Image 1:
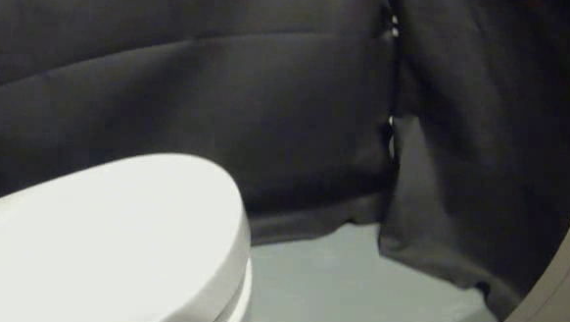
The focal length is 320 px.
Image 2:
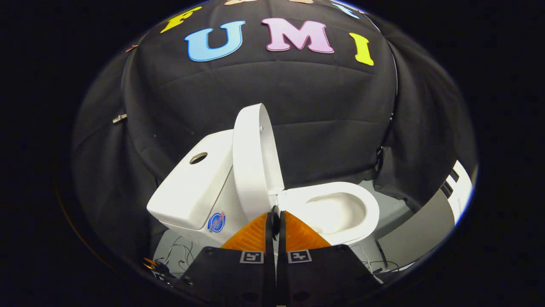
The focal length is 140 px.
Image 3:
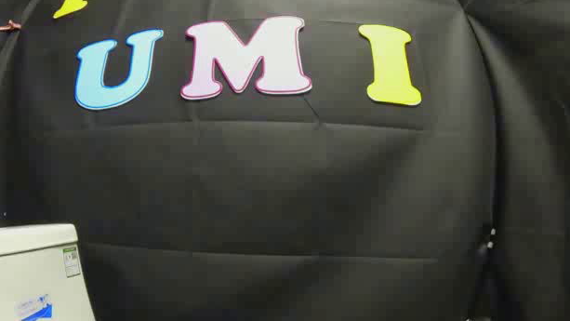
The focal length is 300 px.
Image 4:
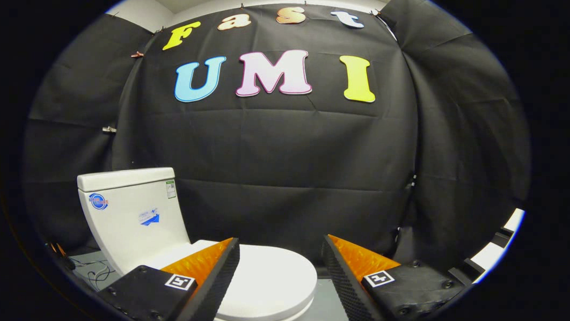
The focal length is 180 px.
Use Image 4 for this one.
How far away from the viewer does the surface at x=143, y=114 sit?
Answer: 0.787m
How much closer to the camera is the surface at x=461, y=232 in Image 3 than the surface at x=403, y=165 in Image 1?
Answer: 0.147m
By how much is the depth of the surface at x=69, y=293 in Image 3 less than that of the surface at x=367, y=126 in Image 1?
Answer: 0.456m
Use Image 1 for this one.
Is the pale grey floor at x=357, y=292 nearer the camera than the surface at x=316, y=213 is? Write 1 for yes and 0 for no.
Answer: 1
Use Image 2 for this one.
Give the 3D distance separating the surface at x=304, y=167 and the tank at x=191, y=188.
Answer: 0.757m
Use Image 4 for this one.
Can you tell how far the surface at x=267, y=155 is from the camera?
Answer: 0.738m
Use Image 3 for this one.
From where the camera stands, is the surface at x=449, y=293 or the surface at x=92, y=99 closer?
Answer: The surface at x=449, y=293
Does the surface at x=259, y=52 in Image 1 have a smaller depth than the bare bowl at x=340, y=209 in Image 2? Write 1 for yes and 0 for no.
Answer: 0
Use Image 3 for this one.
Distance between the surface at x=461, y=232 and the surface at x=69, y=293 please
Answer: 0.909m
